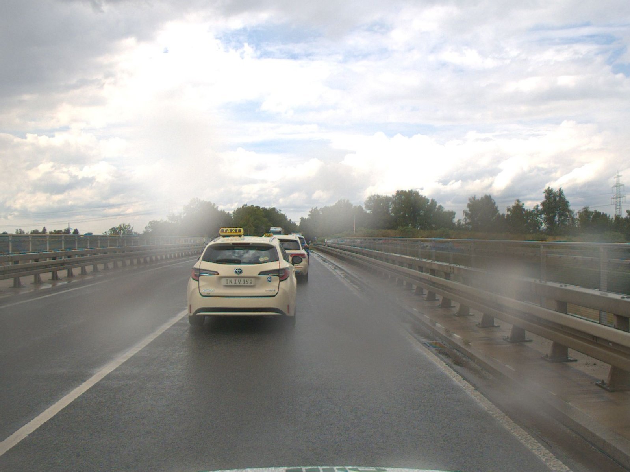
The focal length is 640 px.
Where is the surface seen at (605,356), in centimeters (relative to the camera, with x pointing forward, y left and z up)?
(570, -258, -102)

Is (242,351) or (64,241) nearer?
(242,351)

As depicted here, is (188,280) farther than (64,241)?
No

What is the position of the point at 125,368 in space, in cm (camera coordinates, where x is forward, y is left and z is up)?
(715, 214, -143)

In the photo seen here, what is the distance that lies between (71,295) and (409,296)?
26.5ft

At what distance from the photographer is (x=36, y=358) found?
7663 mm

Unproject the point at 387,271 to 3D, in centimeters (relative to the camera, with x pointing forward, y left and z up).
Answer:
(1830, -208, -96)

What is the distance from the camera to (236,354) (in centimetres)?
831

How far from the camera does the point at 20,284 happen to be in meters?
16.4

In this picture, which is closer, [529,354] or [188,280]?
[529,354]

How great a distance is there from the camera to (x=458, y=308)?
12.1 m

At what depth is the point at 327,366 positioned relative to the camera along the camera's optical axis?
7345 millimetres

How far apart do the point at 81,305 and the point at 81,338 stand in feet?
14.0

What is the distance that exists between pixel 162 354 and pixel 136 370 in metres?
0.93

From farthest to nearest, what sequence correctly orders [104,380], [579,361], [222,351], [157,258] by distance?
[157,258]
[222,351]
[579,361]
[104,380]

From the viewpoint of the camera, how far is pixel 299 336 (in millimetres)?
9429

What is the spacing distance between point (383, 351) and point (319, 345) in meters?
0.92

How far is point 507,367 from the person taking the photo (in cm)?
702

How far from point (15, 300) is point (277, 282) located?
7728mm

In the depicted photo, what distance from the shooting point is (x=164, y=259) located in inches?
1383

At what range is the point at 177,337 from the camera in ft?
30.5

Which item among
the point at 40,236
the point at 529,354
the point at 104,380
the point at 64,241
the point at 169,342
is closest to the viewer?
the point at 104,380

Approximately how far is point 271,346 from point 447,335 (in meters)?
2.66
